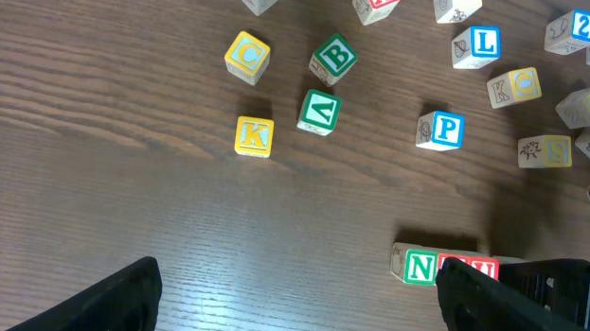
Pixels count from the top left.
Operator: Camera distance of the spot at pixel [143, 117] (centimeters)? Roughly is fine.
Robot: 28 centimeters
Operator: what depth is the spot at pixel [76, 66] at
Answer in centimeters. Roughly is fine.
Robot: 27 centimeters
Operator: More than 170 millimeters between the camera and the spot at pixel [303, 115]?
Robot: yep
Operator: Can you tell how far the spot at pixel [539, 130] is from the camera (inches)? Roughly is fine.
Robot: 13 inches
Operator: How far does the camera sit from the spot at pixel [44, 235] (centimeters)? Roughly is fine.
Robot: 26 centimeters
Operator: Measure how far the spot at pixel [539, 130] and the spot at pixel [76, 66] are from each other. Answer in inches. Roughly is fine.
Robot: 18 inches
